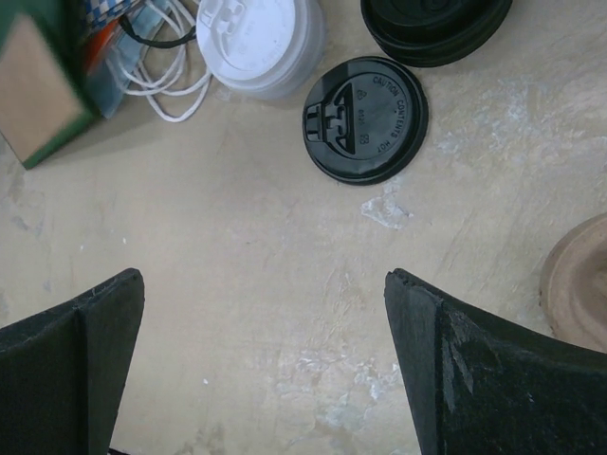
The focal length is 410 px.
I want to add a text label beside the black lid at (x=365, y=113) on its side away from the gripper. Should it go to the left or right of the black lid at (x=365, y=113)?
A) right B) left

A

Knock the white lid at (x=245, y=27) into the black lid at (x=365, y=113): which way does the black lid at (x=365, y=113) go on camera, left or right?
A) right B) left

A

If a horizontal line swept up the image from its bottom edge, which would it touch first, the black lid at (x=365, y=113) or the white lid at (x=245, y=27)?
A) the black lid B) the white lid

A

